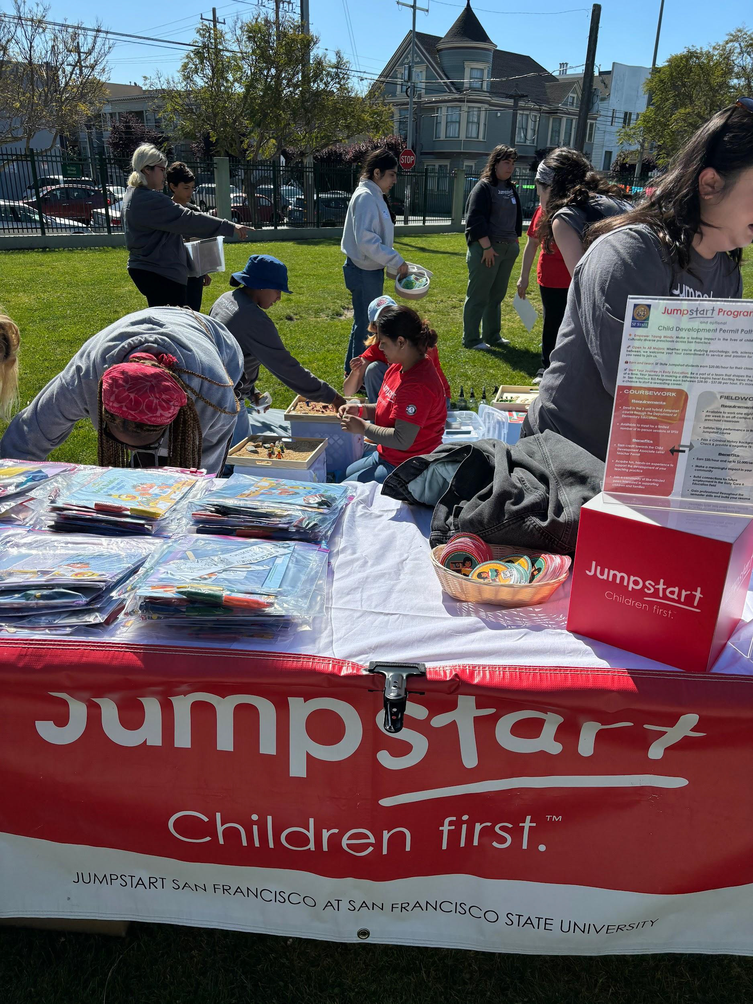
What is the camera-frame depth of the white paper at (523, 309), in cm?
567.2
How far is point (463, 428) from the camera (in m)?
4.250
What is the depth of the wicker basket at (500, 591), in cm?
149.6
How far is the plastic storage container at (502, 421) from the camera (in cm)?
390.6
